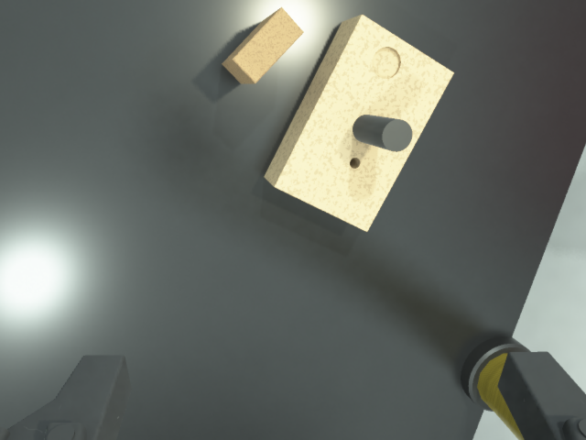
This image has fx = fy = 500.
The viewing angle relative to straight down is 20°.
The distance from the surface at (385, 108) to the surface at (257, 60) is 12.9 centimeters.
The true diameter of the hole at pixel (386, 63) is 2.6 centimeters.
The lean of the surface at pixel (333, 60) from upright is 1°.
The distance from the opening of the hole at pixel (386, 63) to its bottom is 0.4 centimeters.
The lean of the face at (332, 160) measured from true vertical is 90°.
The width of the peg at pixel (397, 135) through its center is 2.5 centimeters.
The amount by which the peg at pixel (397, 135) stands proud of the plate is 6.6 centimeters.
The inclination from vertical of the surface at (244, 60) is 90°.
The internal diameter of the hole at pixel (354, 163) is 1.0 centimeters.
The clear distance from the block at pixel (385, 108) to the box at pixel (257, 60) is 4.3 centimeters.
